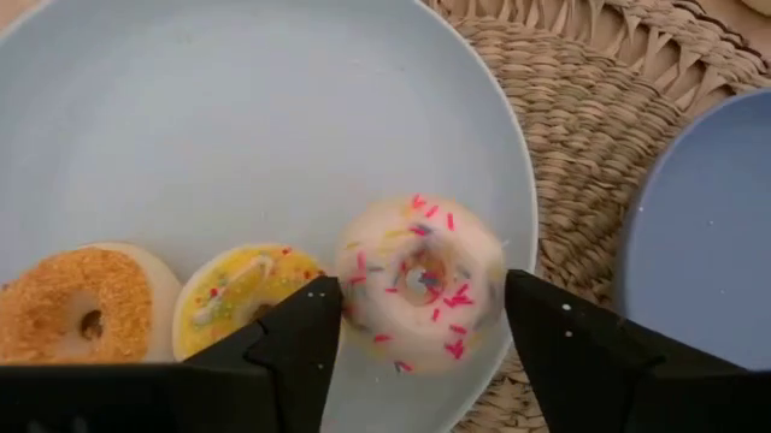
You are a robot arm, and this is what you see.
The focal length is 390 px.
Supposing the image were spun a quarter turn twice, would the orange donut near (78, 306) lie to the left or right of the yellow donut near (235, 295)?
right
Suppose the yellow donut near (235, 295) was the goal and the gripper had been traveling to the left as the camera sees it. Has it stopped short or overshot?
stopped short
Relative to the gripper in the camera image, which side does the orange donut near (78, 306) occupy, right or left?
left
